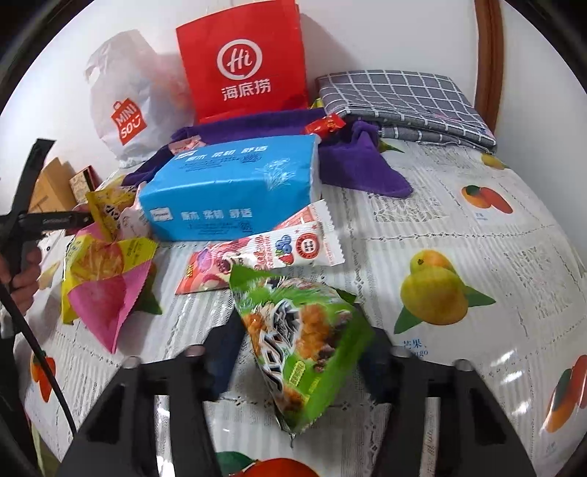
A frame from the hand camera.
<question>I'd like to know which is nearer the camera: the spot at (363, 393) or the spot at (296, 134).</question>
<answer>spot at (363, 393)</answer>
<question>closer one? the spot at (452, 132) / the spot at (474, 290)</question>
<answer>spot at (474, 290)</answer>
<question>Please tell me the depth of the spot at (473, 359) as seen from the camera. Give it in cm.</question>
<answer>9.4</answer>
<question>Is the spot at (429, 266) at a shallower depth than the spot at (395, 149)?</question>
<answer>yes</answer>
